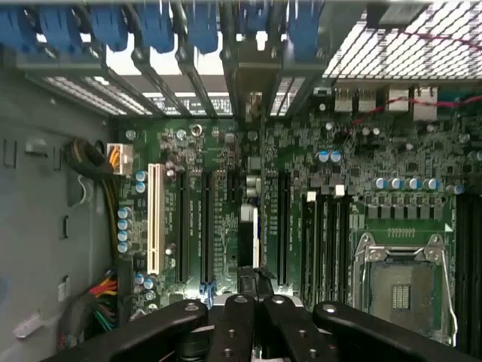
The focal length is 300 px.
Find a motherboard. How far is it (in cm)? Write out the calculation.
Position in the image: (332, 199)
Edge pixels: (119, 197), (456, 220)
Apparent span = √((456 − 119)² + (220 − 197)²) = 338 px
Physical span ≈ 27.4 cm
Distance from the camera = focal length × physical span / apparent span = 300 × 27.4 / 338 = 24.3 cm
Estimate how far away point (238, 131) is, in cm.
24.2
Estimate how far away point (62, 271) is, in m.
0.184
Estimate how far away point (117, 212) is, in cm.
24.1
